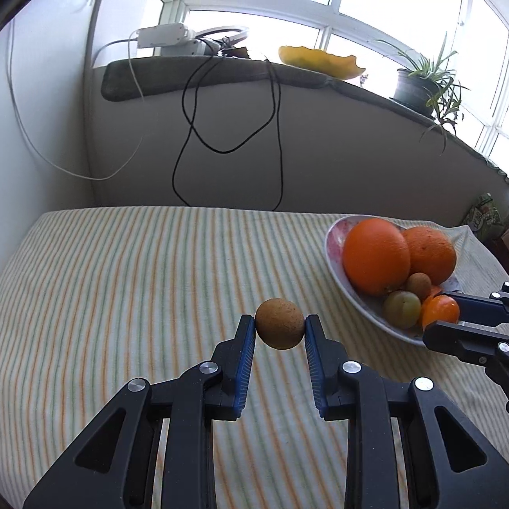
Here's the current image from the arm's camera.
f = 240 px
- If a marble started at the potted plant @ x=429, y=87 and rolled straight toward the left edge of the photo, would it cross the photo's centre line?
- Yes
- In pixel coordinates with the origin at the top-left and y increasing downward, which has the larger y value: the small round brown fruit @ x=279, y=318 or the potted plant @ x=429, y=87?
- The small round brown fruit
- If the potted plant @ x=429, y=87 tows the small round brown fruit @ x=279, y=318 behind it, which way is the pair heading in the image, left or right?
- Right
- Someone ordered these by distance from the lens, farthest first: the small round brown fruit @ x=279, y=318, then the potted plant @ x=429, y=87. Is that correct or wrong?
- Wrong
